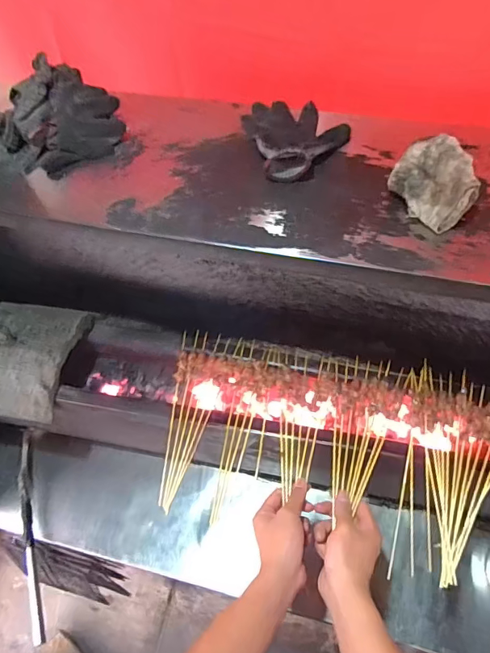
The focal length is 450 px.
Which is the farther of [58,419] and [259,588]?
[58,419]

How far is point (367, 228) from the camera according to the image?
2.050 ft

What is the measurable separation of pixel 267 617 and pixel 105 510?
18.23 inches

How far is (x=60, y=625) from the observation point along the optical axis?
133.8cm

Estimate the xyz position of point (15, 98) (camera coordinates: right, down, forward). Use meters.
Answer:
(-0.353, -0.351, 0.738)

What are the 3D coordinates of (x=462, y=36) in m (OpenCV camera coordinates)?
(0.480, -0.637, 1.016)

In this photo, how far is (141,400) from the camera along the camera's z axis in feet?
2.634

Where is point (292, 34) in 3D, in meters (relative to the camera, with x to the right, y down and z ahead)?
(0.114, -0.679, 1.092)

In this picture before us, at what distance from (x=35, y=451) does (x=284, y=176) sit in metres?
0.695

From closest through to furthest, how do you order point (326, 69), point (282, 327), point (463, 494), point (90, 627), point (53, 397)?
point (463, 494), point (53, 397), point (282, 327), point (326, 69), point (90, 627)

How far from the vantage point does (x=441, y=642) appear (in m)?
0.656

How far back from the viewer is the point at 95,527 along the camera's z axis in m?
0.811

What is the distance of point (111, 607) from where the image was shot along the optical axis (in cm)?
132.6

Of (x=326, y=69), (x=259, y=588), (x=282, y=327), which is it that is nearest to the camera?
(x=259, y=588)

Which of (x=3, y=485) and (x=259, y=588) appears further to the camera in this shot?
(x=3, y=485)

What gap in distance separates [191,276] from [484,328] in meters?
0.530

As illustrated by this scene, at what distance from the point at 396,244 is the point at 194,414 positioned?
389 millimetres

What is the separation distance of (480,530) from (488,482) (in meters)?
0.213

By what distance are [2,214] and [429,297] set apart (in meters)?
0.729

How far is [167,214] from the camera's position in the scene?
2.219ft

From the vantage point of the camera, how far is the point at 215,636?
1.451 ft

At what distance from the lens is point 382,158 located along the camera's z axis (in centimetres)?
70.1
